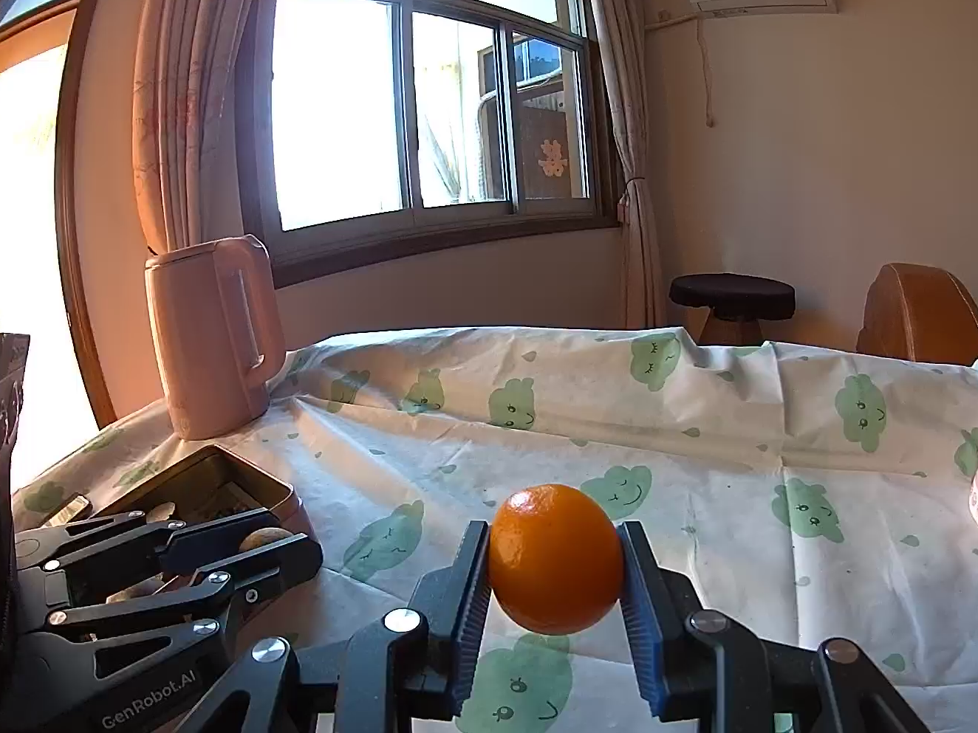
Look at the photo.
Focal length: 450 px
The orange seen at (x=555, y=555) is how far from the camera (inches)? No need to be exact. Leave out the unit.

4

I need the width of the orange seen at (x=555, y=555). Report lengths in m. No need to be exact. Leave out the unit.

0.03

